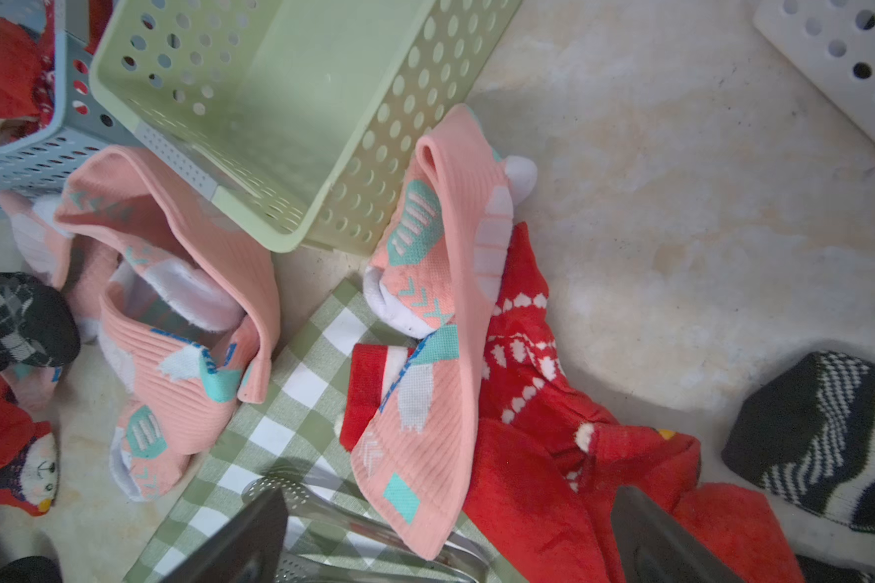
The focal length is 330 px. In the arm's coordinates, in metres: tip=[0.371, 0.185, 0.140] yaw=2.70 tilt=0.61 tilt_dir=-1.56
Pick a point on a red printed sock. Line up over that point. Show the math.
Red printed sock: pixel (538, 399)
Spot straight below the gripper: (501, 419)
Offset right in the image ≈ 0.018 m
Offset up in the image ≈ 0.005 m
Image right, in the arm's axes = (cos(yaw), sin(yaw)) = (cos(2.70), sin(2.70)) = (-0.904, 0.427)
Image up, in the arm's axes = (-sin(yaw), cos(yaw)) = (-0.427, -0.904)
Move = offset right · image right + offset up · image up = 0.018 · (-0.904, 0.427) + 0.005 · (-0.427, -0.904) = (-0.018, 0.003) m
Target = tip + move = (0.371, 0.185) + (-0.018, 0.003) = (0.353, 0.188) m
Distance to move = √((-0.018)² + 0.003²) = 0.018 m
Lined up to begin with (within 0.02 m)? 0.018 < 0.02, so yes
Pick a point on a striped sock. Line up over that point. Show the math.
Striped sock: pixel (833, 441)
Spot straight below the gripper: (501, 419)
Offset right in the image ≈ 0.155 m
Offset up in the image ≈ -0.003 m
Image right, in the arm's axes = (cos(yaw), sin(yaw)) = (cos(2.70), sin(2.70)) = (-0.904, 0.427)
Image up, in the arm's axes = (-sin(yaw), cos(yaw)) = (-0.427, -0.904)
Move = offset right · image right + offset up · image up = 0.155 · (-0.904, 0.427) + (-0.003) · (-0.427, -0.904) = (-0.139, 0.069) m
Target = tip + move = (0.371, 0.185) + (-0.139, 0.069) = (0.232, 0.254) m
Distance to move = √((-0.139)² + 0.069²) = 0.155 m
Lined up to begin with (within 0.02 m)? 0.155 ≥ 0.02, so no
